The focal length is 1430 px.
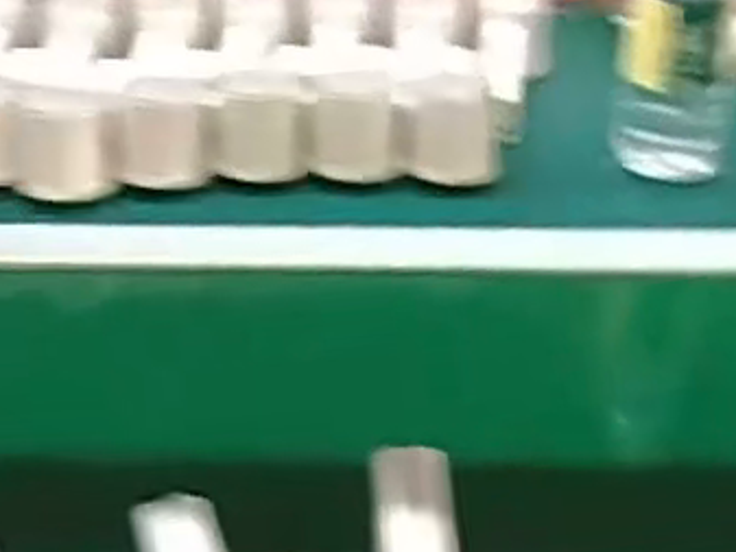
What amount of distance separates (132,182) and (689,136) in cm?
35.6

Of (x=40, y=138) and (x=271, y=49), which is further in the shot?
(x=271, y=49)

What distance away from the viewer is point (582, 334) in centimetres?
98.9

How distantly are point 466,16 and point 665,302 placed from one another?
9.85 inches

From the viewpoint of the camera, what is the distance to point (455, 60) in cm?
101.5

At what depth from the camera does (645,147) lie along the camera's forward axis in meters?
0.935

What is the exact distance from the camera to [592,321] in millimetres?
982

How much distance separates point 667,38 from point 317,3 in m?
0.287

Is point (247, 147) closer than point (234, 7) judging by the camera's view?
Yes

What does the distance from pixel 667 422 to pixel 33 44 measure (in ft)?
1.692

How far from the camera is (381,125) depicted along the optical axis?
2.972 feet

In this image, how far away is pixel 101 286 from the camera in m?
0.923

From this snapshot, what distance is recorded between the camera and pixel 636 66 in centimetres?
88.6

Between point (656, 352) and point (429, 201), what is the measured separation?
196mm

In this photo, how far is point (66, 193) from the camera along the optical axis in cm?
89.4

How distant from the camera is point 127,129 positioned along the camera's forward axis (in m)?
0.895

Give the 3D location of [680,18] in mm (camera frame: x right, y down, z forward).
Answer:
(187, -154, 867)

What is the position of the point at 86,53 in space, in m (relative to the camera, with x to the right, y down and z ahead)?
(-0.192, -0.152, 0.985)

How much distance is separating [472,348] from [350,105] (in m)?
0.207

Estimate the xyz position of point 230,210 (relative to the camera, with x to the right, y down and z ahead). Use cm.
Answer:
(-8.8, -4.2, 91.5)

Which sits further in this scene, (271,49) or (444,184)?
(271,49)
